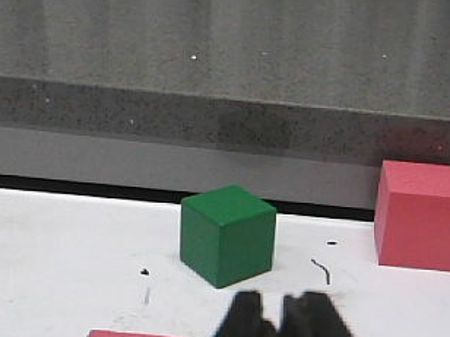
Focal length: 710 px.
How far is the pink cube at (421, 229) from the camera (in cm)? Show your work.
Actual size ≈ 8.1 cm
Opposite edges: (418, 268), (428, 163)
Size in the image = sqrt((428 - 418)^2 + (268 - 163)^2) = 105 px
Distance from the camera = focal length * actual size / size in the image = 710 * 8.1 / 105 = 54.8 cm
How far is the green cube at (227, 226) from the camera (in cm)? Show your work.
Actual size ≈ 6.9 cm
Opposite edges: (227, 187), (227, 285)
Size in the image = 285 - 187 = 98 px
Distance from the camera = focal length * actual size / size in the image = 710 * 6.9 / 98 = 50.0 cm
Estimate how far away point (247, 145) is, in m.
0.57
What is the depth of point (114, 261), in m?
0.50
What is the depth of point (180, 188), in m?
0.59
